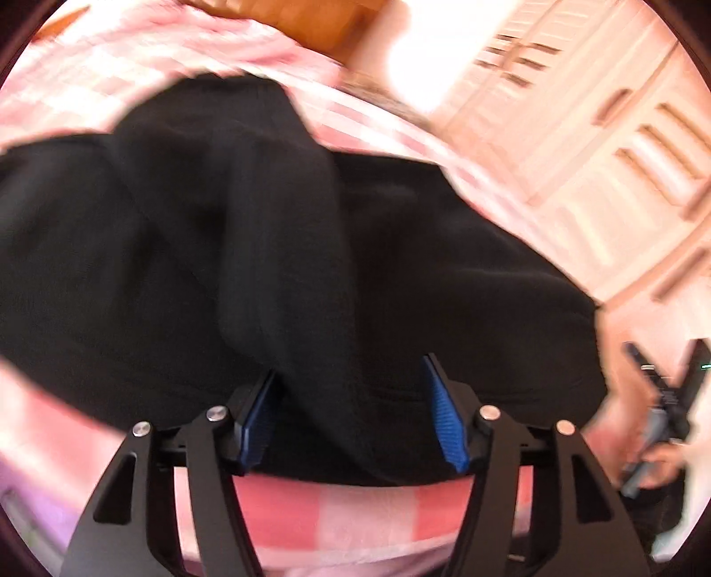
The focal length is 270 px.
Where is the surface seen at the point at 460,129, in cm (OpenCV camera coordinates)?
(59.0, -91.1, 124.5)

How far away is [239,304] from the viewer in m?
0.116

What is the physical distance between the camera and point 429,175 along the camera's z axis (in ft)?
0.846

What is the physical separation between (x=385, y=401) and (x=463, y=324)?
8.2 cm

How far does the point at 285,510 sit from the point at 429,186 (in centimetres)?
27.9

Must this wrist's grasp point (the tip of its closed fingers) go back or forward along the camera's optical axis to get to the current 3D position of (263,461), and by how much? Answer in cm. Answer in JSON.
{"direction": "back", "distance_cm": 2.9}

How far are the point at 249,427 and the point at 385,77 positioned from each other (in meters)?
1.910

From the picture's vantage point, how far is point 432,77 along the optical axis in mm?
1308

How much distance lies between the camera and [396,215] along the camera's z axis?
0.690ft

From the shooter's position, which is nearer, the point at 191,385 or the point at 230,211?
the point at 191,385

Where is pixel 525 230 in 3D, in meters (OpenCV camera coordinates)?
(0.286, -0.106, 0.387)

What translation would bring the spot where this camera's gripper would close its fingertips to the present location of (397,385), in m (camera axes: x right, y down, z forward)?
(0.025, 0.015, 0.013)

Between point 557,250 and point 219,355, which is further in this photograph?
point 557,250

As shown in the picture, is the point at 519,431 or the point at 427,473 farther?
the point at 427,473

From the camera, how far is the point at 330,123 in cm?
29.4

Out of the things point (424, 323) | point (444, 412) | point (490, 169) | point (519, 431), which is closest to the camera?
point (519, 431)

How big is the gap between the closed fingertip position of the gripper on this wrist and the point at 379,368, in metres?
0.021

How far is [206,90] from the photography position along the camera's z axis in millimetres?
226

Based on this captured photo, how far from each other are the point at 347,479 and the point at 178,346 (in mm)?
102

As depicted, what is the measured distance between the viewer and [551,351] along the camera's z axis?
19.8 cm

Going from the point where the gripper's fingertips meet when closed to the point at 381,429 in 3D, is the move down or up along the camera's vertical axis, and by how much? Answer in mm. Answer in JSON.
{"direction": "down", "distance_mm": 33}

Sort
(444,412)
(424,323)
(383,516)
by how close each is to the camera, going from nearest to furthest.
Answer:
(444,412), (383,516), (424,323)

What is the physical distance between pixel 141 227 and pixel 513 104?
4.508 ft

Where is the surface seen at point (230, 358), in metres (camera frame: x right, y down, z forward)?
(-0.057, 0.030, 0.118)

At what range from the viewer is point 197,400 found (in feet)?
0.331

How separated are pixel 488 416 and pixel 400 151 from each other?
0.338 m

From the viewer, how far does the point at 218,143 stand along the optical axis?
0.149m
